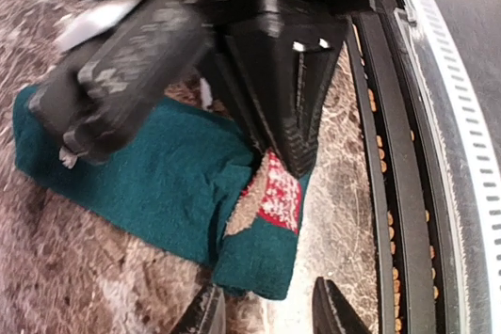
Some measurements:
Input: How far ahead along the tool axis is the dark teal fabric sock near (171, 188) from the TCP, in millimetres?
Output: Something like 58mm.
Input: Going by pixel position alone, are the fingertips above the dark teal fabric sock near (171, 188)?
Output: No.
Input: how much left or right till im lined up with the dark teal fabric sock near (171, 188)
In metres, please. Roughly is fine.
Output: My estimate is 0.04m to the left.
